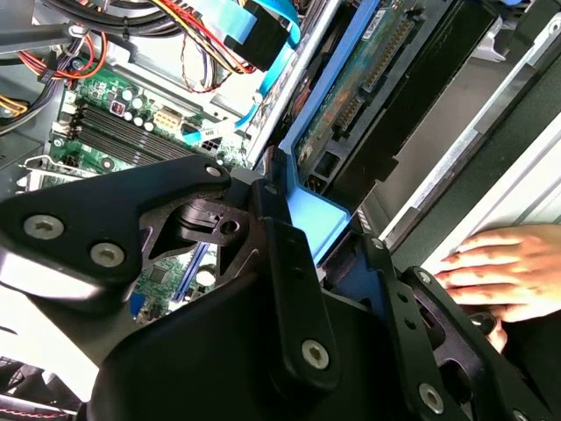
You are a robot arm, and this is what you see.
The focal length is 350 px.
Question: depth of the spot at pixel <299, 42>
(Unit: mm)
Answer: About 202 mm from the camera.

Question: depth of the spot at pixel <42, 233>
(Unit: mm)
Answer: About 63 mm from the camera.

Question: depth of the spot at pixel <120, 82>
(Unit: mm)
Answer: About 282 mm from the camera.

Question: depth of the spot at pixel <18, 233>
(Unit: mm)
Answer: About 61 mm from the camera.

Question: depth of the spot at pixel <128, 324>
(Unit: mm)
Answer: About 68 mm from the camera.

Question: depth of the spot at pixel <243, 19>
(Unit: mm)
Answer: About 92 mm from the camera.

